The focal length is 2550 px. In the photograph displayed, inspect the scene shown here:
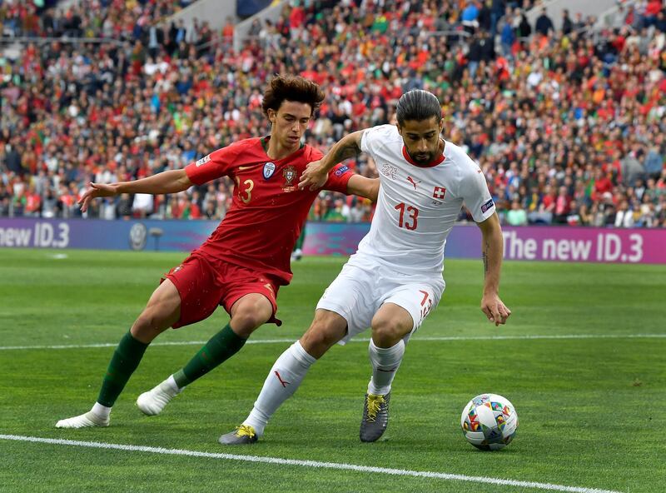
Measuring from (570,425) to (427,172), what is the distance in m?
2.24

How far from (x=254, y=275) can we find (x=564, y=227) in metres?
44.1

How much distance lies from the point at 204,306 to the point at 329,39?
210ft

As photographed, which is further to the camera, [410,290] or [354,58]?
[354,58]

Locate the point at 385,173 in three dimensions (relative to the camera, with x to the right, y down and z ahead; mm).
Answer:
(309, -426, 14906)

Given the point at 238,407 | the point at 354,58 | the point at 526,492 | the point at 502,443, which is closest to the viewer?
the point at 526,492

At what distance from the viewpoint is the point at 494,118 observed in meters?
65.0

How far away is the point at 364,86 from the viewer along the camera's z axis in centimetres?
7175

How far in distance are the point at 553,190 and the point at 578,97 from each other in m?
4.60

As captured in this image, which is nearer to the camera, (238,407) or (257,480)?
(257,480)

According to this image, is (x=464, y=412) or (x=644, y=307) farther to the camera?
(x=644, y=307)

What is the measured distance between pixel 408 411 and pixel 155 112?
63.1 m

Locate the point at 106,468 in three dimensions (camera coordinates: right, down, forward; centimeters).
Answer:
(-111, 108, 1245)

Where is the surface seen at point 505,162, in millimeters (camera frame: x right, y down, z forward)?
(4233, -2050, 62500)

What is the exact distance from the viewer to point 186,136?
75.2 meters

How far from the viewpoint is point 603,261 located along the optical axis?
58.7 meters

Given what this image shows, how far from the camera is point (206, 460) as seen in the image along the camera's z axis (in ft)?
42.4

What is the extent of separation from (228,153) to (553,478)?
4520 millimetres

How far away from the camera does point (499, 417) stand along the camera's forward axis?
14.0m

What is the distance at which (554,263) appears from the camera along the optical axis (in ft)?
191

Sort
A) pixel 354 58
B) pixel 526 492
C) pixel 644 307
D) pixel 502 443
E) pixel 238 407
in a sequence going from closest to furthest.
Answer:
pixel 526 492 < pixel 502 443 < pixel 238 407 < pixel 644 307 < pixel 354 58

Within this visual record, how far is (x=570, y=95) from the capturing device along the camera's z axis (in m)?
64.1

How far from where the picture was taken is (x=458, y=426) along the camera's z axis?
15703 mm
